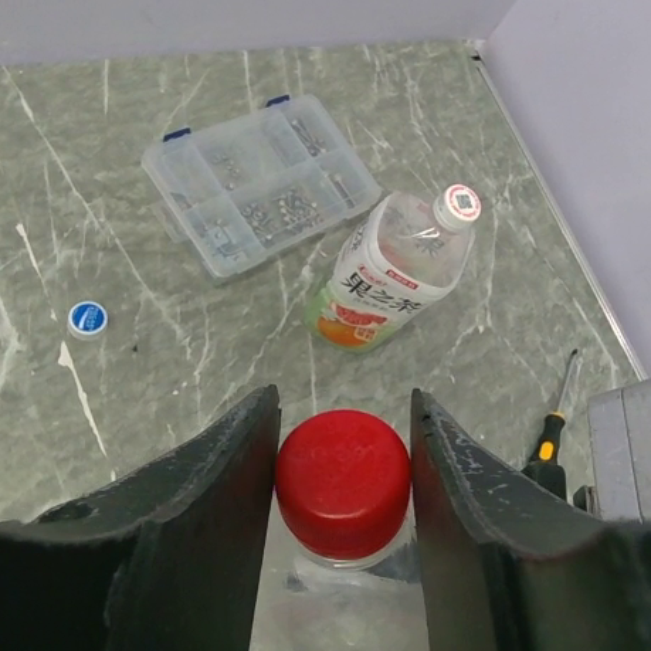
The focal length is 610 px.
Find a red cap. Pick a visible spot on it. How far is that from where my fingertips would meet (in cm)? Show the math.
Where the fingertips would meet: pixel (344, 402), depth ≈ 14.9 cm
Red cap: pixel (343, 457), depth ≈ 14.0 cm
Ahead = object depth − fingertip depth = 14.0 − 14.9 = -0.9 cm
Right of the fingertips ≈ 0.0 cm
Down from the fingertips ≈ 1.2 cm
Distance = √(ahead² + right² + down²) = √((-0.9)² + 0.0² + 1.2²) = 1.5 cm
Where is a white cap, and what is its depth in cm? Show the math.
Pixel: (457, 206)
Edge pixels: (441, 224), (473, 192)
Apparent size = √((473 − 441)² + (224 − 192)²) = 45 px
Real size ≈ 3.3 cm
Depth = focal length × real size ÷ apparent size = 610 × 3.3 ÷ 45 = 44.7 cm
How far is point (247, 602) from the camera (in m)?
0.113
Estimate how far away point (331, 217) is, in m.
0.605
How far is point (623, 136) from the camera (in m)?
0.751
